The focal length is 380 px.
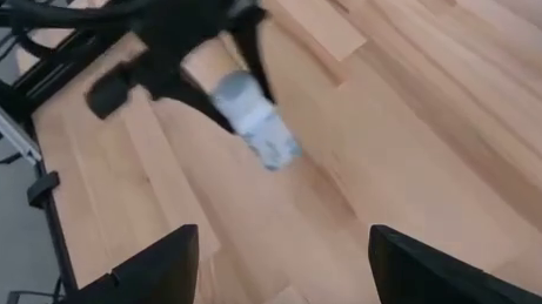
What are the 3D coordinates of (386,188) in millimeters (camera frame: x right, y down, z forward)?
(114, 37, 383)

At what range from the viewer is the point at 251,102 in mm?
297

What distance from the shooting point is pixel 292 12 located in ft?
1.715

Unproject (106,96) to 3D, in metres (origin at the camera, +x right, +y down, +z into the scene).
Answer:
(-0.116, -0.039, 0.266)

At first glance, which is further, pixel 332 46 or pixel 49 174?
pixel 49 174

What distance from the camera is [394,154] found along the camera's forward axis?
39.4cm

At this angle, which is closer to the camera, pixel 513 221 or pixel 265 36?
pixel 513 221

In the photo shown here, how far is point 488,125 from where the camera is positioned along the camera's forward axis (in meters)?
0.375

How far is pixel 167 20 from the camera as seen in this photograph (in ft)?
0.737

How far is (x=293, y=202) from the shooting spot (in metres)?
0.410

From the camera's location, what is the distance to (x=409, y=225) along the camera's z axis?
0.361 m

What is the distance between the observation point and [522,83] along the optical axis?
380mm

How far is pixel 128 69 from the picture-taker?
269 mm

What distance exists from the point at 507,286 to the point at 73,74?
2.290 feet

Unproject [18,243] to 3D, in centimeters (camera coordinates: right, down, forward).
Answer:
(-119.7, 43.3, 171.5)

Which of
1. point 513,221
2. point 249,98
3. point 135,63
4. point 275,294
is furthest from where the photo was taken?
point 275,294

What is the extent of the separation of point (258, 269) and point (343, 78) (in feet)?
0.779

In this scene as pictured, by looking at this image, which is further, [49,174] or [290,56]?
[49,174]

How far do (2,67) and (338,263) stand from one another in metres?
0.704

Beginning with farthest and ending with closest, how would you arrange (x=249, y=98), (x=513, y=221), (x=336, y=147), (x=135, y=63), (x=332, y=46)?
(x=332, y=46)
(x=336, y=147)
(x=513, y=221)
(x=249, y=98)
(x=135, y=63)

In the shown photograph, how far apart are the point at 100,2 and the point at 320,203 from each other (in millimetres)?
569

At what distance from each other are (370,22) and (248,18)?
0.249m

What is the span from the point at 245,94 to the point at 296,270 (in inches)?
7.46
